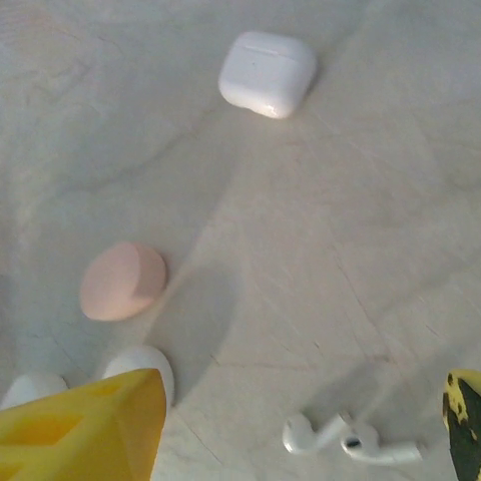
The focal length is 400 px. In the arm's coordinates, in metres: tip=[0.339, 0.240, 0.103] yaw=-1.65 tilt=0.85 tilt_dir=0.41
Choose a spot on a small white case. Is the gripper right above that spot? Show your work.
Small white case: at (268, 72)
Where the gripper would land: (403, 371)
Gap right in the image ≈ -0.055 m
Gap up in the image ≈ 0.156 m
Image right, in the arm's axes = (cos(yaw), sin(yaw)) = (cos(-1.65), sin(-1.65)) = (-0.079, -0.997)
Image up, in the arm's axes = (-sin(yaw), cos(yaw)) = (0.997, -0.079)
Move = gap right × image right + gap up × image up = -0.055 × (-0.079, -0.997) + 0.156 × (0.997, -0.079) = (0.160, 0.043) m
Goal = tip + move = (0.339, 0.240) + (0.160, 0.043) = (0.499, 0.283) m
Length of the move = √(0.160² + 0.043²) = 0.166 m
Lined up (within 0.02 m)? 0.166 ≥ 0.02, so no
